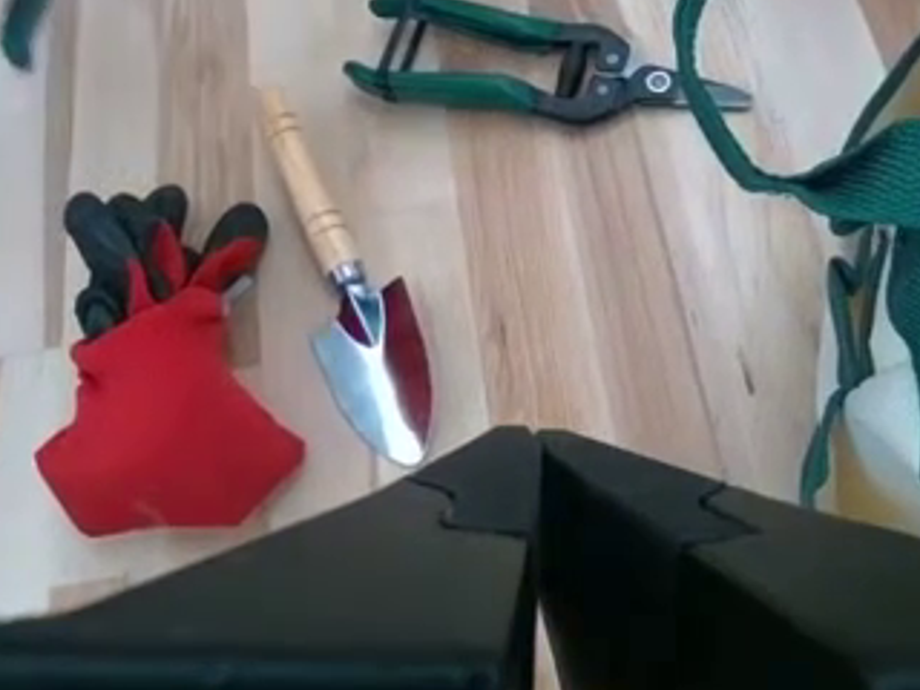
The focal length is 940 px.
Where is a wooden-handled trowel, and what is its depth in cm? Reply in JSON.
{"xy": [372, 349], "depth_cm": 35.8}
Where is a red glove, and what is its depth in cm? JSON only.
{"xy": [173, 452], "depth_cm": 31.6}
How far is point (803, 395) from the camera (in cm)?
32.5
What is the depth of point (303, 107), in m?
0.42
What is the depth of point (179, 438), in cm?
31.7
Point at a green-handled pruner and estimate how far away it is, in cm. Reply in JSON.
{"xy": [596, 87], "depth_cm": 38.1}
